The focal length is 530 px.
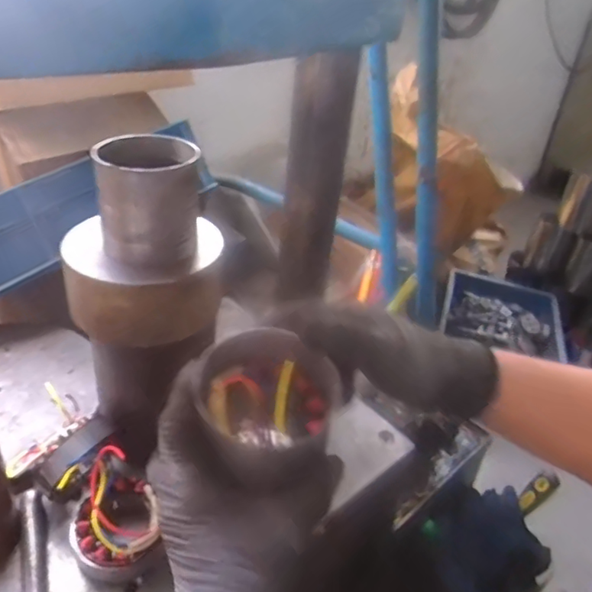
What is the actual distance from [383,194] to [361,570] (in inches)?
21.76

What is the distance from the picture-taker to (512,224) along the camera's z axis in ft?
5.34

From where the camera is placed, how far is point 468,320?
1471 mm

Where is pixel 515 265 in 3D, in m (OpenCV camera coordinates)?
(0.676, -0.099, 1.680)

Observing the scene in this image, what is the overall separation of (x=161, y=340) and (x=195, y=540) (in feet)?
0.63

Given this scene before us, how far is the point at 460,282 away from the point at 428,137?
98.1cm

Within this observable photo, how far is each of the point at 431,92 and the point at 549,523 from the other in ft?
2.59

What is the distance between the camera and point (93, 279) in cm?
43.8

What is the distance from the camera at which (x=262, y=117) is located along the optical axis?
116.4 cm

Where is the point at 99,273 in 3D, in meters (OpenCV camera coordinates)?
(-0.168, -0.020, 0.441)

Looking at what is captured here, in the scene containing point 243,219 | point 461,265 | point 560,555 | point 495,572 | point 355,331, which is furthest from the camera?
point 461,265

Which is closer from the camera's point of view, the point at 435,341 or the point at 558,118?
the point at 435,341

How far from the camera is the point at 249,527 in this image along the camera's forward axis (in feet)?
1.09

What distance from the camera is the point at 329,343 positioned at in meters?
0.36

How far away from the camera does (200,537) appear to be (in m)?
0.33

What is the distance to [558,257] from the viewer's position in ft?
5.13

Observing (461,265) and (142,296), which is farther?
(461,265)

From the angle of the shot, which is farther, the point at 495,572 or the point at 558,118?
the point at 558,118

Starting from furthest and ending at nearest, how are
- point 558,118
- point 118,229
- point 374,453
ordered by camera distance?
point 558,118, point 374,453, point 118,229

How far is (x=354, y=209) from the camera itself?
4.562 ft

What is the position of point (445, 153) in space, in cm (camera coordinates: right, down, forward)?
(33.2, -31.9, 118.1)

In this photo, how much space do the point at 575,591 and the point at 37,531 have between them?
910mm

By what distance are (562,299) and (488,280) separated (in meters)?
0.21
